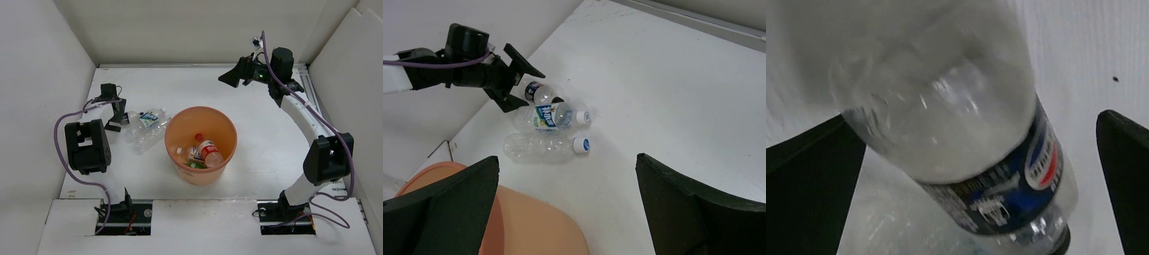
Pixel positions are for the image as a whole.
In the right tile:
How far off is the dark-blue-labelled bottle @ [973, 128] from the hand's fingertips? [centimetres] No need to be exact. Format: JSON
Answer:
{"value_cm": 3}
